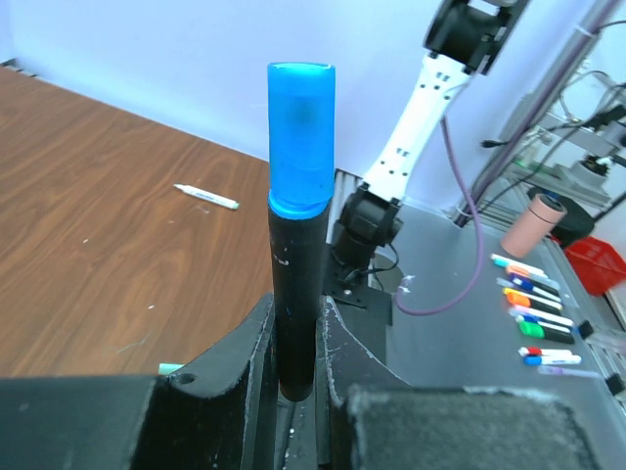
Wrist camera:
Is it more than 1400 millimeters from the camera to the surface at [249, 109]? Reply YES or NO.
NO
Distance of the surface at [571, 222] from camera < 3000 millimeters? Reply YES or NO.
YES
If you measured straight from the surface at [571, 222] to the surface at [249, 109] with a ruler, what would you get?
154.3 centimeters
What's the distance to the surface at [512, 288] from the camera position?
74.1 centimeters
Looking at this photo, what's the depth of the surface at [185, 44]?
75.1 centimeters
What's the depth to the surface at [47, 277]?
44.9 centimeters
